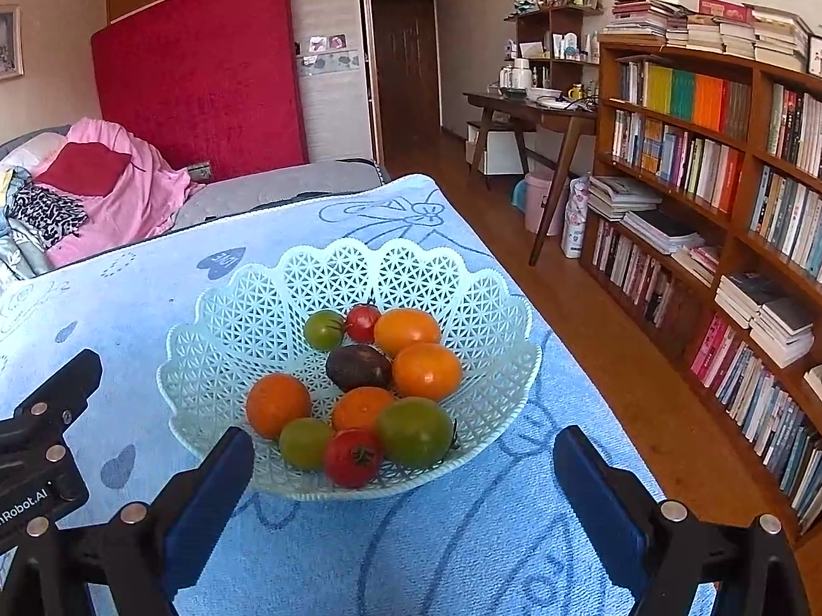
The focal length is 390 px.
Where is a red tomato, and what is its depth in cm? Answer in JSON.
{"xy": [353, 456], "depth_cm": 15.8}
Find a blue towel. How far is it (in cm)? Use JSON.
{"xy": [459, 604], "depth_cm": 13.6}
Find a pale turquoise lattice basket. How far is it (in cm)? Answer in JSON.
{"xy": [244, 333], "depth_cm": 25.9}
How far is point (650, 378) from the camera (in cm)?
114.7
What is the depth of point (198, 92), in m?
2.32
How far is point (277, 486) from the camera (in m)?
0.14
